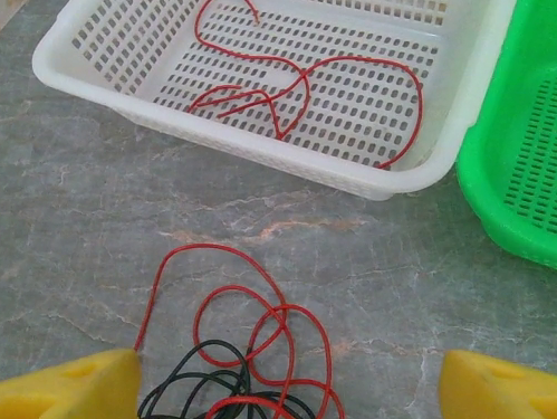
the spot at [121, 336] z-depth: 14 in
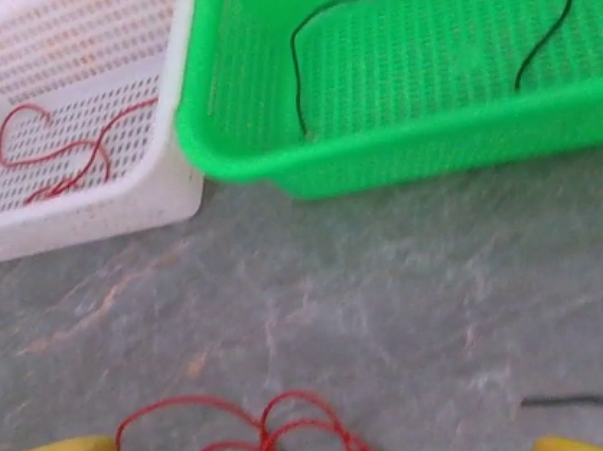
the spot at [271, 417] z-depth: 14 in
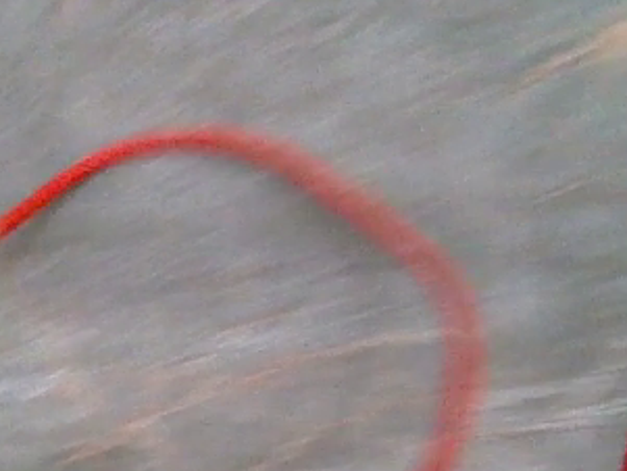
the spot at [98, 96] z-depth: 6 in
